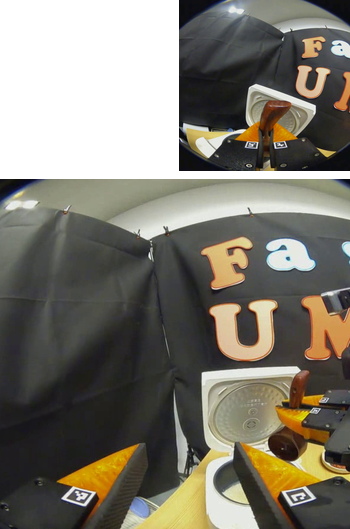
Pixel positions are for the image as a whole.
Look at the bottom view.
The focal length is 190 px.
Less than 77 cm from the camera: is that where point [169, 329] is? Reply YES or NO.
NO
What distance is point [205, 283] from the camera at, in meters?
0.975
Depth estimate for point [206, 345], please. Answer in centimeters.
103.0
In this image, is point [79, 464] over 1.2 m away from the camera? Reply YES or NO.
NO
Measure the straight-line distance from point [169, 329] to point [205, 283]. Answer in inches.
14.9
